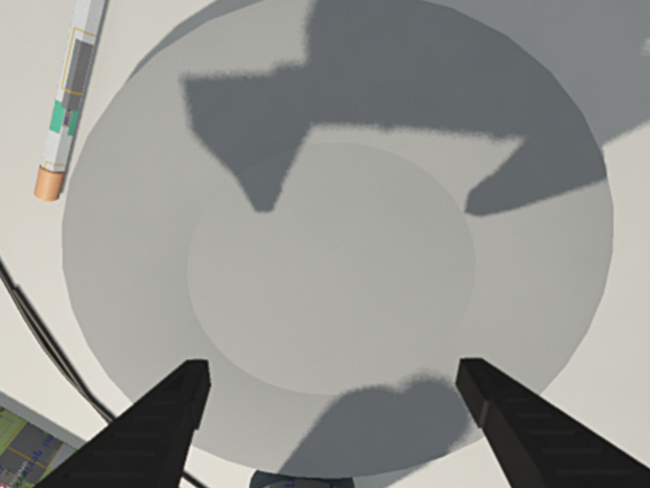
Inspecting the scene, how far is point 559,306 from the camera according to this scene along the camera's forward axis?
167 millimetres

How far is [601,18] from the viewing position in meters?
0.13

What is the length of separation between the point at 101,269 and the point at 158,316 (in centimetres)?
3.3

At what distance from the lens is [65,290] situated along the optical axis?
165 millimetres

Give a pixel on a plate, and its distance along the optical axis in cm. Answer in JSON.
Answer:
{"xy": [337, 227], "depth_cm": 15.5}

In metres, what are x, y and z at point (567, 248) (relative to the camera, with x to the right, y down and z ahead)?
(0.097, 0.001, 0.155)

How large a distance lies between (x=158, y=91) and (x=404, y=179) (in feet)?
0.32

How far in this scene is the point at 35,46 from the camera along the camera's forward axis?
0.12 meters

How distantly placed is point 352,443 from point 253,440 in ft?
0.17

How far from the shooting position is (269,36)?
0.12m

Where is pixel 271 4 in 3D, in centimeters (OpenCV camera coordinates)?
(-1.7, -7.5, 11.0)

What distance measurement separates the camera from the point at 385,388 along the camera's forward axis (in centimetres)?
19.3

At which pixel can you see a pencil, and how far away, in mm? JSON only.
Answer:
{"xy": [78, 53], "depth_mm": 118}

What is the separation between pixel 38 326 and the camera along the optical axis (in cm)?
16.9

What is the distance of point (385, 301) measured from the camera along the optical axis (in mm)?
172
